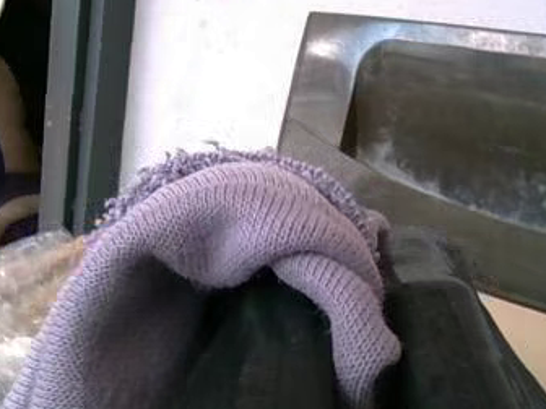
In camera coordinates, the surface at 290,0 has a depth of 72.0 centimeters.
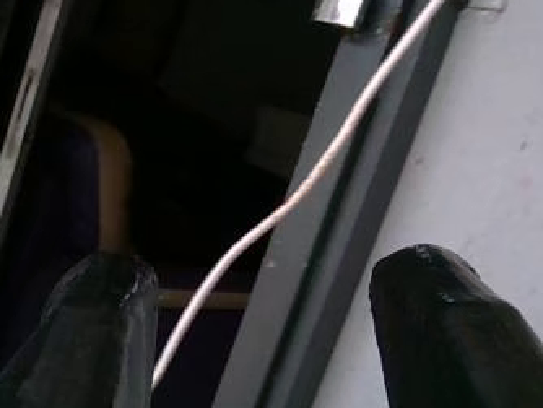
In camera coordinates, the surface at 25,60 has a depth of 123.6 centimeters.
